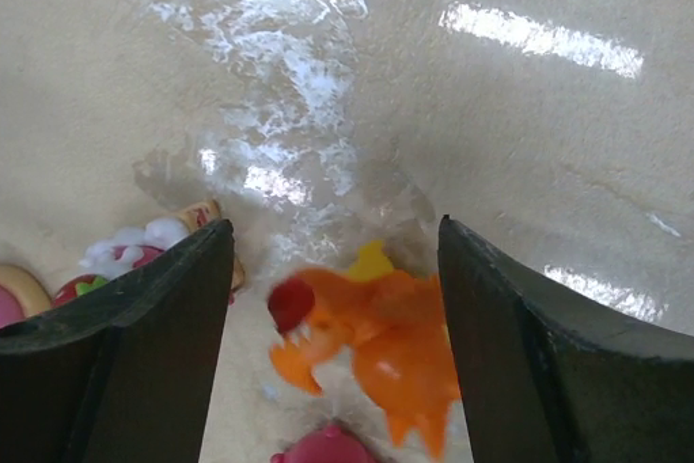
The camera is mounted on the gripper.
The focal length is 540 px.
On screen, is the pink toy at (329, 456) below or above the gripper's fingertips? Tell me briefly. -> In the camera image, the pink toy at (329, 456) is below the gripper's fingertips.
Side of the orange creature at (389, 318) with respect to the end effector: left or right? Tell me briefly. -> Right.
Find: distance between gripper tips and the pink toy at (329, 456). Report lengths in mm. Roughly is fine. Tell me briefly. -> Looks like 108 mm.
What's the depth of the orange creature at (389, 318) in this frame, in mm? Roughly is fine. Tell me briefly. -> Looks like 177 mm.
